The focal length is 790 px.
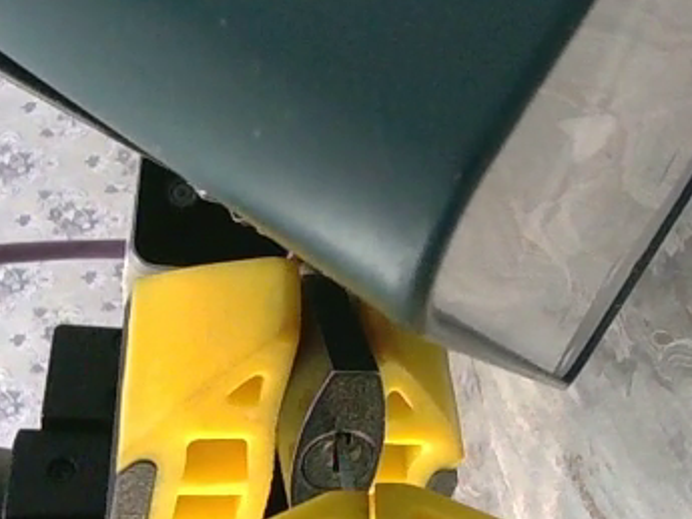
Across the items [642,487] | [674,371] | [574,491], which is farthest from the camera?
[574,491]

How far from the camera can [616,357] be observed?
0.335m

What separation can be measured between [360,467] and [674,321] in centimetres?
21.4

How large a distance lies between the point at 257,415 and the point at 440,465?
3.2 centimetres

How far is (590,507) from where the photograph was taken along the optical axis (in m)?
0.372

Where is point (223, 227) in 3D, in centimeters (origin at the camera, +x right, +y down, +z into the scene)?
(-2.9, -0.8, 18.6)

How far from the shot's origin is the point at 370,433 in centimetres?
10.1

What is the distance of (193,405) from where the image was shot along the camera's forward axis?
104 mm

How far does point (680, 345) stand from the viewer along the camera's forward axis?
0.278 meters

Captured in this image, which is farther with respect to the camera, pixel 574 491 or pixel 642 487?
pixel 574 491

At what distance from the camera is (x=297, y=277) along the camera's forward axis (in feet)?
0.369

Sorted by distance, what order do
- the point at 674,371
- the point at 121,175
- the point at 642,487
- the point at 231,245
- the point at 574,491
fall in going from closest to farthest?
the point at 231,245, the point at 674,371, the point at 642,487, the point at 574,491, the point at 121,175

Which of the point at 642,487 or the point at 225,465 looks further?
the point at 642,487

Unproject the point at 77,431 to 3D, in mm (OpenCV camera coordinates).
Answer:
(-55, 35, 162)

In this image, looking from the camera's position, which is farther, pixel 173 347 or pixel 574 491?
pixel 574 491

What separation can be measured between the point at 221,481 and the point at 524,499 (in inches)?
16.18

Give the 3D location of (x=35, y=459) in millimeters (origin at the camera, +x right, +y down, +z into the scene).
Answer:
(-62, 40, 159)

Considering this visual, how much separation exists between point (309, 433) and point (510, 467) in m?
0.443

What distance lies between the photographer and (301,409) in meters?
0.101

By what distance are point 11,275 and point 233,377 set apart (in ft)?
2.326

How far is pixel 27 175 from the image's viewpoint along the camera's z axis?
76.2 cm

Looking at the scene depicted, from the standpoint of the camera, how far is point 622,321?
0.329m

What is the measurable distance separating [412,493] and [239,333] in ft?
0.108
